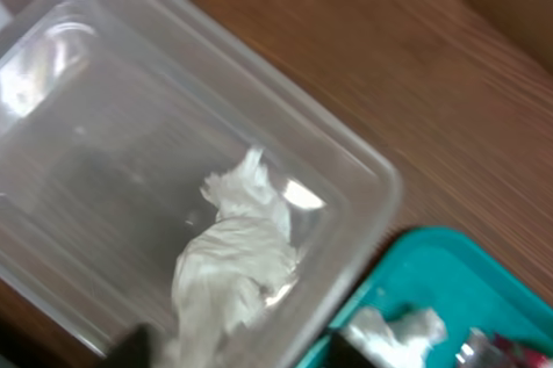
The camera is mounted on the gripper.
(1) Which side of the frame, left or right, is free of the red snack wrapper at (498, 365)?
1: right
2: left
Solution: 2
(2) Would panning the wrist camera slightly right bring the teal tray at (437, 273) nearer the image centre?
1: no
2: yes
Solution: 2
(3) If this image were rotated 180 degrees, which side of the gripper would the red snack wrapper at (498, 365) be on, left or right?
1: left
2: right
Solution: 1
